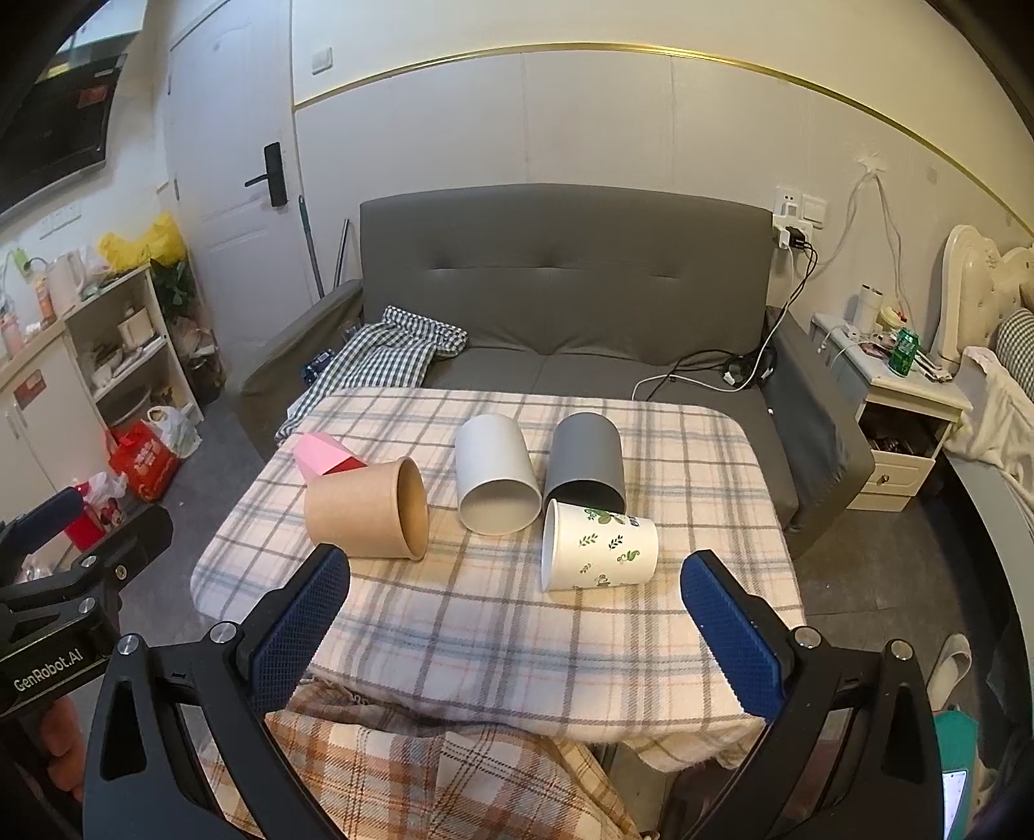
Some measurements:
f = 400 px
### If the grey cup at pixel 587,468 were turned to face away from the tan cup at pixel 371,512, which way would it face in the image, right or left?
Right.

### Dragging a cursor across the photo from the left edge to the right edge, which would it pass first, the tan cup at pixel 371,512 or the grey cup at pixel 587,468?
The tan cup.

